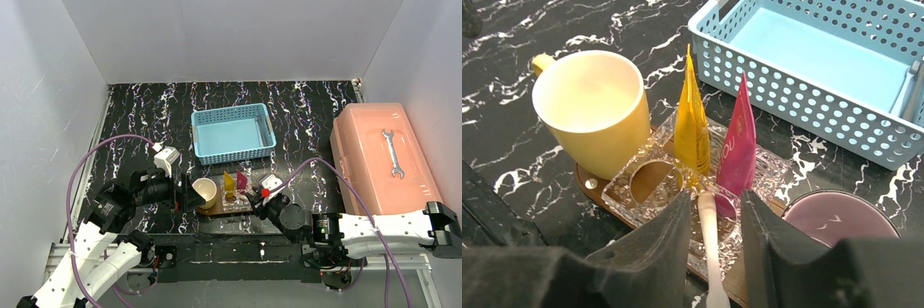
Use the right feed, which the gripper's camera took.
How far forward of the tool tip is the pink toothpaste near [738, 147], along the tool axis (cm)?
4.4 cm
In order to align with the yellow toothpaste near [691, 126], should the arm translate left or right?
left
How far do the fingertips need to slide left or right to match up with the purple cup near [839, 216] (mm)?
right: 90 mm
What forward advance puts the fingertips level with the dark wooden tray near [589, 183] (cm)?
9.6 cm
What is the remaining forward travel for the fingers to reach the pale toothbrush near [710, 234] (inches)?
0.3 in
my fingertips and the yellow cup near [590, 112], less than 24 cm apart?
yep
